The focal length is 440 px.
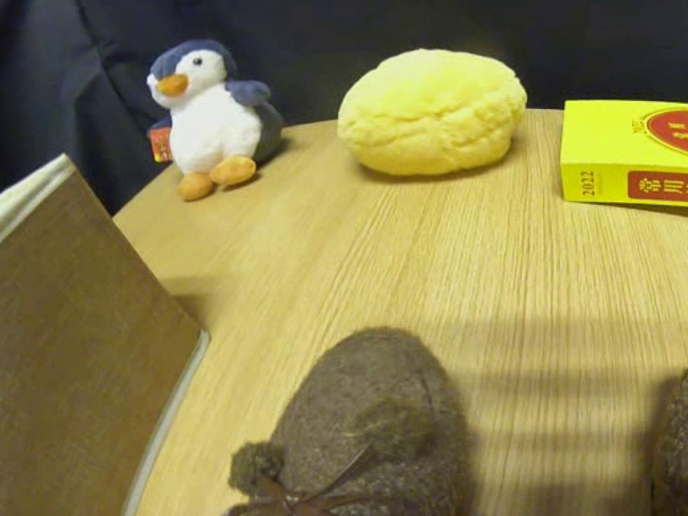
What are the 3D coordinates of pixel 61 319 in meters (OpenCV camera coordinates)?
(-0.144, 0.024, 0.186)

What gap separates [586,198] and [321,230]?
214 mm

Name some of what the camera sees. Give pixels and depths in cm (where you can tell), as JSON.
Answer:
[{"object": "storage box", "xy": [19, 416]}, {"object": "yellow bun-shaped cushion", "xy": [431, 112], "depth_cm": 32.7}, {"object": "plush penguin", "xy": [209, 121], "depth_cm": 46.9}, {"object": "wooden table", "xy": [554, 270], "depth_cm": 25.5}]

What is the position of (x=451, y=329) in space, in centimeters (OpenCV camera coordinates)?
(6.2, 4.7, 24.3)

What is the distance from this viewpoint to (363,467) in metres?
0.11

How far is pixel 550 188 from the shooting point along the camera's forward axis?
0.33m

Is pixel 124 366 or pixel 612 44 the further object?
pixel 612 44

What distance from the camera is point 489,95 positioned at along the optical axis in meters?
0.32

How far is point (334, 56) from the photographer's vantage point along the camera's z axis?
628 mm

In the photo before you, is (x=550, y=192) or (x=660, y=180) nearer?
(x=660, y=180)

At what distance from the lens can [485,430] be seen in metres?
0.19

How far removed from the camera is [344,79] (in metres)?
0.65

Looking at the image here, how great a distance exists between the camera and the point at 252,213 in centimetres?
43.7

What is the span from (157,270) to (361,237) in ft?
0.71

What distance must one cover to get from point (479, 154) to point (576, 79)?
287 millimetres

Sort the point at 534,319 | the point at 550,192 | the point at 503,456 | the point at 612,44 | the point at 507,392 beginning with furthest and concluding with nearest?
the point at 612,44 > the point at 550,192 > the point at 534,319 > the point at 507,392 > the point at 503,456

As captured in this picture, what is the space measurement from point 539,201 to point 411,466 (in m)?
0.27

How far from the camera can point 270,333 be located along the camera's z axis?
0.946ft
